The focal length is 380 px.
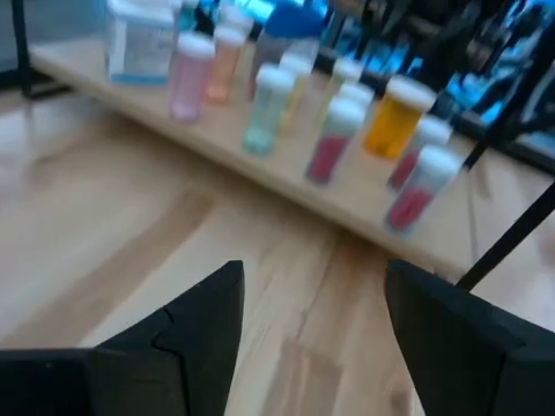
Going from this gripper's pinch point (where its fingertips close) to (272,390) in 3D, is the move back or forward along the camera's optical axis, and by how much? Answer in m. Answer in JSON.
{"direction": "forward", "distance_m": 0.089}

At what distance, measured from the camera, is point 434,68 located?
1.533 feet

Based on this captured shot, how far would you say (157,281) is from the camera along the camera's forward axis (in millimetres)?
229

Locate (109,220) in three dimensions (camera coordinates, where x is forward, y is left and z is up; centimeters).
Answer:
(25.4, 11.4, -0.8)

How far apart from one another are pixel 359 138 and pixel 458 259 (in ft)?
0.542

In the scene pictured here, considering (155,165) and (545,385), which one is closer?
(545,385)

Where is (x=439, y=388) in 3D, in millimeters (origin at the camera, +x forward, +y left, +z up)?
(76, -33, -37)

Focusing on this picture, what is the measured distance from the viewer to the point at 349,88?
29.6 cm

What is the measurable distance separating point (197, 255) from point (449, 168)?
0.174 metres

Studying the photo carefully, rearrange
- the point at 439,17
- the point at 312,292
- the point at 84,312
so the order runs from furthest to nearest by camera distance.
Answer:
the point at 439,17 → the point at 312,292 → the point at 84,312

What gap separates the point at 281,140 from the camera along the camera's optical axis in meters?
0.328

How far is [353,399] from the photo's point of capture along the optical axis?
20.8 cm

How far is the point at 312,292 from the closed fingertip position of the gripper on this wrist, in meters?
0.157

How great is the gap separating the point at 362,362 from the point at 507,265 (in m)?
0.231

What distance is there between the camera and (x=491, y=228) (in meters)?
0.421

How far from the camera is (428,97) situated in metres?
0.333

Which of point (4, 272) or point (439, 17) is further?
point (439, 17)

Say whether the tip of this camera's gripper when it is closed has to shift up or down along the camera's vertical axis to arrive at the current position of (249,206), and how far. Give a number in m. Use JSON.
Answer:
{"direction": "up", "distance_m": 0.022}

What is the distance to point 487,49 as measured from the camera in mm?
442

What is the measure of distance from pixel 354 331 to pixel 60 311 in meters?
0.175

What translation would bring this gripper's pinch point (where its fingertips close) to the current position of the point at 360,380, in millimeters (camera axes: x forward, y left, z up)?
(109, -38, -82)

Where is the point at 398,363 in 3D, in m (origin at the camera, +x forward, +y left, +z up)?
(0.237, -0.077, -0.099)

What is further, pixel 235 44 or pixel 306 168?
pixel 235 44

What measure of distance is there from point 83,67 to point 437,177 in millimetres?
295

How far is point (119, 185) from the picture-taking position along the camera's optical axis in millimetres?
284

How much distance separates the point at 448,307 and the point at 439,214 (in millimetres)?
262

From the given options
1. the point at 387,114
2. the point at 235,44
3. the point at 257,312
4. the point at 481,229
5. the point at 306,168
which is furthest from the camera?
the point at 481,229
